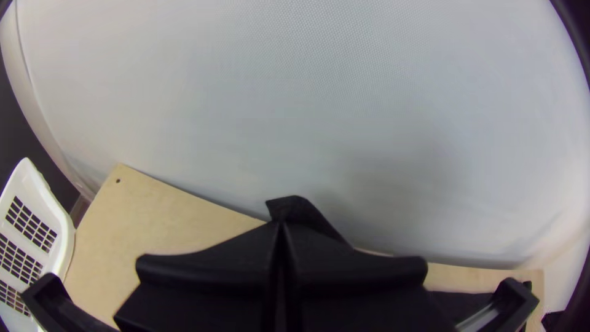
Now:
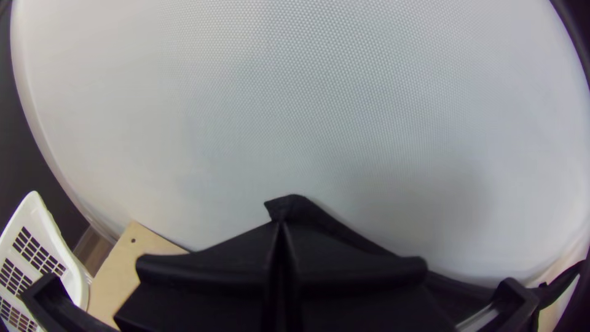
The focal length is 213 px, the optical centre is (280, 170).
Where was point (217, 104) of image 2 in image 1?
[196, 18]
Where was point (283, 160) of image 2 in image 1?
[250, 61]
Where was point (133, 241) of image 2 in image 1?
[117, 181]
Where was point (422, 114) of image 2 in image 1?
[369, 13]
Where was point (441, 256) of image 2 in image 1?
[417, 180]
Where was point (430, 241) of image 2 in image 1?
[402, 158]
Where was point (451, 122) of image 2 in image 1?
[400, 23]
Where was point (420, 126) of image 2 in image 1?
[369, 24]
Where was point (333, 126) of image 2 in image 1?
[291, 25]
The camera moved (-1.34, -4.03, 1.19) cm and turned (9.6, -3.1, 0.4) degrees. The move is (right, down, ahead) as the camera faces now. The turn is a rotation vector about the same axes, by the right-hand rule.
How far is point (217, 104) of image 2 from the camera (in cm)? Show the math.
Same point in image 1: (196, 18)
Lens distortion: too large to triangulate
Depth by eye: about 10.1 cm
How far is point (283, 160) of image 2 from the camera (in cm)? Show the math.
Same point in image 1: (250, 61)
Lens distortion: too large to triangulate
Depth by eye: about 11.3 cm
